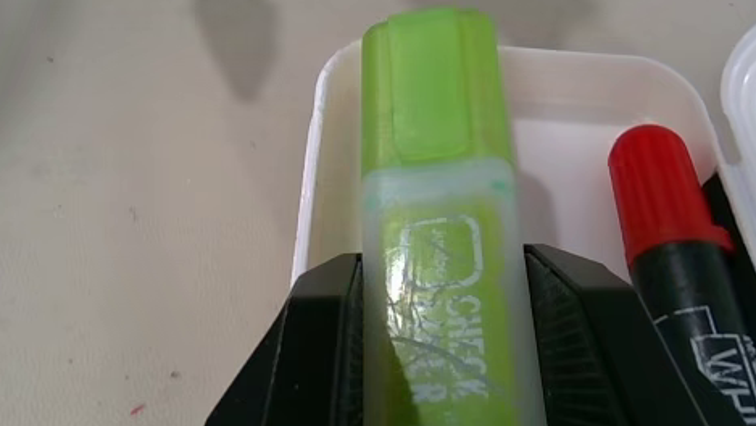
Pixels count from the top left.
3.5 cm of clearance, enough for the lid at <431, 79>? Return a boolean.
=> True
